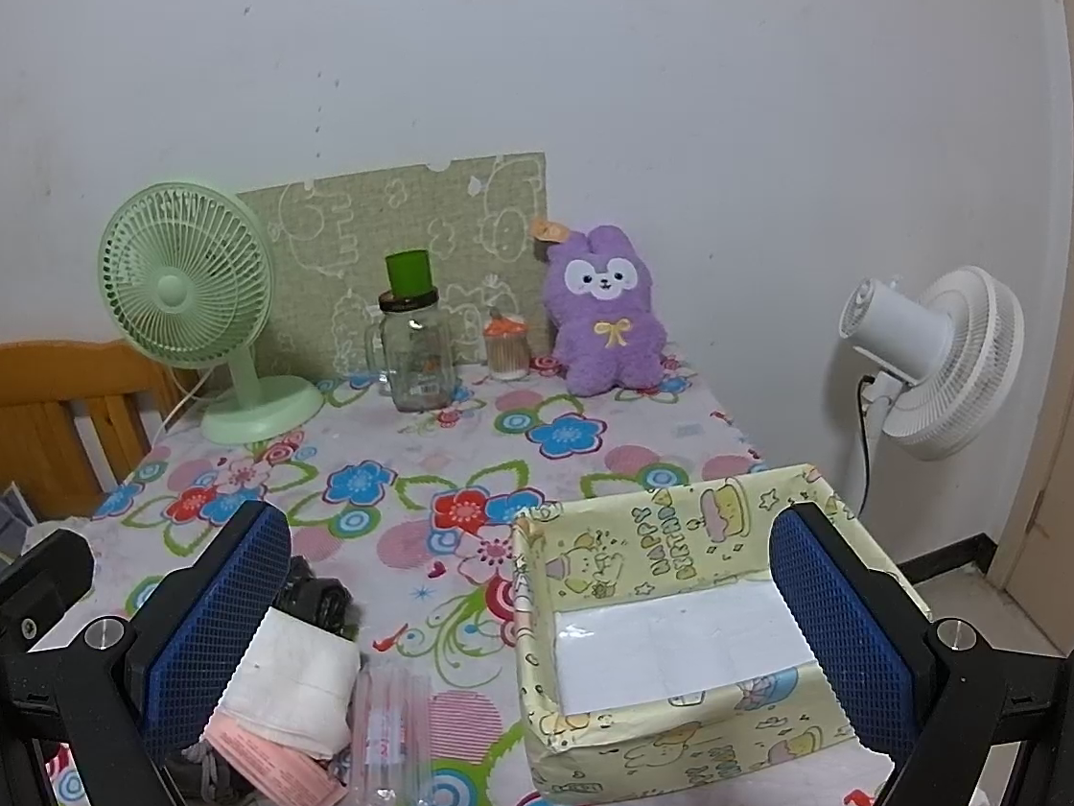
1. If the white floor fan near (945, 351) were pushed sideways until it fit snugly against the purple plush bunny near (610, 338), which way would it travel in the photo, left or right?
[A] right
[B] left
B
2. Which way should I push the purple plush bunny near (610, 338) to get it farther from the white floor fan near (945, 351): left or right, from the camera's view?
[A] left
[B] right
A
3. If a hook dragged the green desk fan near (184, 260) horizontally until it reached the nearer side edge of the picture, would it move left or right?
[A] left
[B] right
A
